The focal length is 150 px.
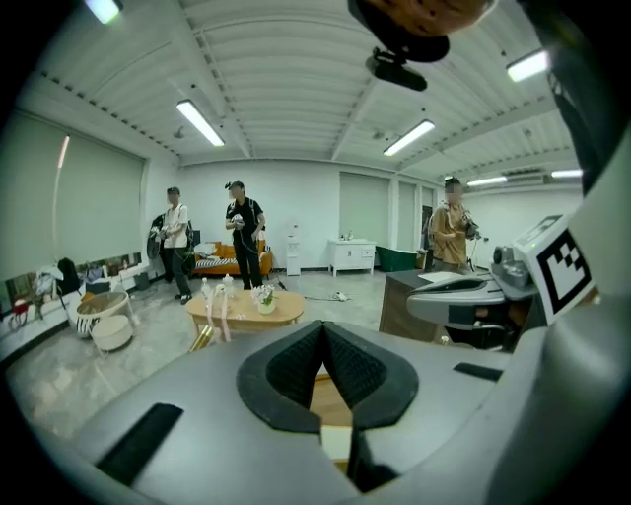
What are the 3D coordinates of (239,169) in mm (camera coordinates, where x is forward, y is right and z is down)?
(2943, -1858, -1894)

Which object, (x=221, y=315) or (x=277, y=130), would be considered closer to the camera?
(x=221, y=315)

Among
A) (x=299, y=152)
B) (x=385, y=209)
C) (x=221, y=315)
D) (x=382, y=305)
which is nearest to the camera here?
(x=221, y=315)

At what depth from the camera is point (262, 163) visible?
3.030 meters

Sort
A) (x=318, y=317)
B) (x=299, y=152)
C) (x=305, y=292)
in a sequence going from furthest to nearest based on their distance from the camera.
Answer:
(x=299, y=152)
(x=305, y=292)
(x=318, y=317)

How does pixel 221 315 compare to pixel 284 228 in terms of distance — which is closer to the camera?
pixel 221 315

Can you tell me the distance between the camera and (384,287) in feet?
8.633

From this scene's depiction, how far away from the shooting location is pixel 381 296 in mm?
2279

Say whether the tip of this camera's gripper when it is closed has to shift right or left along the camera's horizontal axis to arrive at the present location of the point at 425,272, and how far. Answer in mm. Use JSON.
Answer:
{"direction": "right", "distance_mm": 776}

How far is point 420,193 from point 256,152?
4.585 meters

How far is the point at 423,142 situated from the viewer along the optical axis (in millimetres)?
2183

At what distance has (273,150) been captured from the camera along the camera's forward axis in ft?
9.425

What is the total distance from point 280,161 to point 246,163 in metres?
0.786

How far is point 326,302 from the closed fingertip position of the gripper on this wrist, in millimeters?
2104

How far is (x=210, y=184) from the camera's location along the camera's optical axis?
285.5 centimetres

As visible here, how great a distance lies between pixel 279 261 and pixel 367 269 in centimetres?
220.0

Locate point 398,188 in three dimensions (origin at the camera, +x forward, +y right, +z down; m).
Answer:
(3.722, 2.215, -1.748)

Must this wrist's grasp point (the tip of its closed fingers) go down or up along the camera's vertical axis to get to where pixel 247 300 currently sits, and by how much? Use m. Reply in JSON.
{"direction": "down", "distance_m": 0.351}

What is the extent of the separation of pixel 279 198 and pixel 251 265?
1.916m

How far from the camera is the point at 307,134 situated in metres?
2.393

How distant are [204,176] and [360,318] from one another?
4270mm

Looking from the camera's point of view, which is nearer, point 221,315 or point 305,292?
point 221,315

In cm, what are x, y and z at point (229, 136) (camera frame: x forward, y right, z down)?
(219.4, -174.5, -221.5)

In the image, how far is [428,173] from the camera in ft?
11.608

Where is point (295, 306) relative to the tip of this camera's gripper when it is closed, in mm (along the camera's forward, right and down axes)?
(993, -196, 373)

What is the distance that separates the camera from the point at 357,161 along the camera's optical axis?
10.559 feet

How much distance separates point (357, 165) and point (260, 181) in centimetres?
240.3
